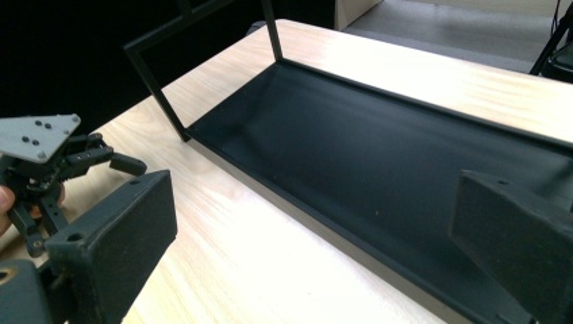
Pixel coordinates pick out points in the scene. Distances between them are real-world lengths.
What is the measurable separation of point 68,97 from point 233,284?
1300 mm

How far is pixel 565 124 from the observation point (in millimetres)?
307

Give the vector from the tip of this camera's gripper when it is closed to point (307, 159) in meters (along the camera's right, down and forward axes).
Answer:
(0.015, -0.008, 0.211)

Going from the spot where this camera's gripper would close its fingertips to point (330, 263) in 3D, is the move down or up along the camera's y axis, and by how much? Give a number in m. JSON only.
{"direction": "down", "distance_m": 0.079}

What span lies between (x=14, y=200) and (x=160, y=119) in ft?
0.657

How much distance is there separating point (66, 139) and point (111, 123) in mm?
174

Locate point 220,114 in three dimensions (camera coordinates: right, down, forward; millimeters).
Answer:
(-90, -66, 408)

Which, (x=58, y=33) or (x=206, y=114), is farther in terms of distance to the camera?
(x=58, y=33)

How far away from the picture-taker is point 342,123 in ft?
1.167

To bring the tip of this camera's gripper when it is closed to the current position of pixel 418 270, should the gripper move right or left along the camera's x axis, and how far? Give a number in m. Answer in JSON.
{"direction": "right", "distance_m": 0.094}

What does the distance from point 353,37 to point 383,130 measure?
254 millimetres

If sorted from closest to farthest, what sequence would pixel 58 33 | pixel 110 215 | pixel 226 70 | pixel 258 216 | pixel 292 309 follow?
1. pixel 110 215
2. pixel 292 309
3. pixel 258 216
4. pixel 226 70
5. pixel 58 33

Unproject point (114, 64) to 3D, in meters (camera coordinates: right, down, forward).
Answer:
(-0.724, -0.412, 1.229)

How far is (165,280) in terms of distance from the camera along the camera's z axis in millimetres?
257

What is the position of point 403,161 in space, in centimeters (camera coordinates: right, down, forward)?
(12.0, 0.0, 30.1)

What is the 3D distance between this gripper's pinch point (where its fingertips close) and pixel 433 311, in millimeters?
170

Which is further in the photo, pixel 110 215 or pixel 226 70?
pixel 226 70

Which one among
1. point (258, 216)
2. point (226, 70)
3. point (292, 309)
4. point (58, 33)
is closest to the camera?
point (292, 309)

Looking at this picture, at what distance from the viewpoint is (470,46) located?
1540 mm

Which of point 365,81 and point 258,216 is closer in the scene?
point 258,216

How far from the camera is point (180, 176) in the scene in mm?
342

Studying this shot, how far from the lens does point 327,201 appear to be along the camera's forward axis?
0.282 meters

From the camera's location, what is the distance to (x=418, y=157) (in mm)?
301

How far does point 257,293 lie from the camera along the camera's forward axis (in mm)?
237

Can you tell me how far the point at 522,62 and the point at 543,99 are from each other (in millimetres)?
1333

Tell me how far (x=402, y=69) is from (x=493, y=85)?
116 millimetres

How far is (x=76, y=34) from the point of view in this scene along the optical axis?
1094 millimetres
